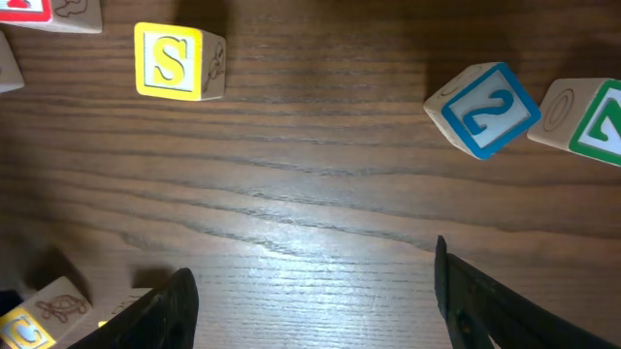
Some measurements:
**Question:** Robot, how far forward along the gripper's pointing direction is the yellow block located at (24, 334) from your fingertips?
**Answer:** 5.7cm

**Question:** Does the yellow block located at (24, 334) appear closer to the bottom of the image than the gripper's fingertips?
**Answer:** Yes

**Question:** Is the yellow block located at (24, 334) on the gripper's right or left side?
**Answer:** Left

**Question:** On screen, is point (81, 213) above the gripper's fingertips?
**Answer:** Yes

